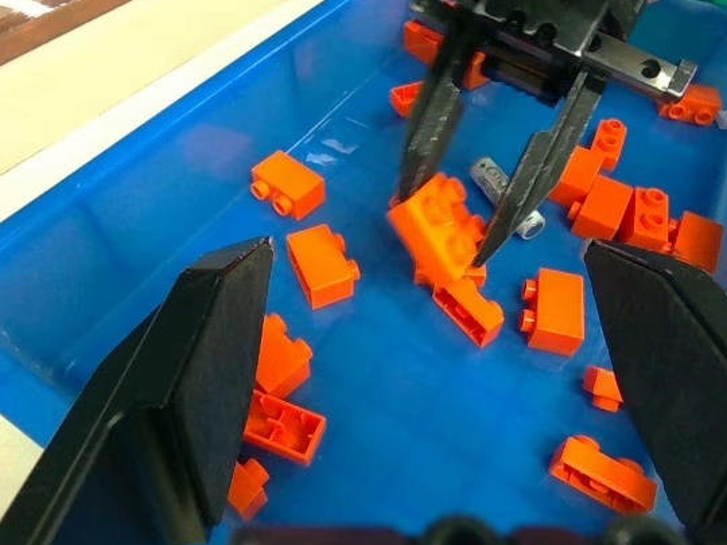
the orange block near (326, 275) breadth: 21 mm
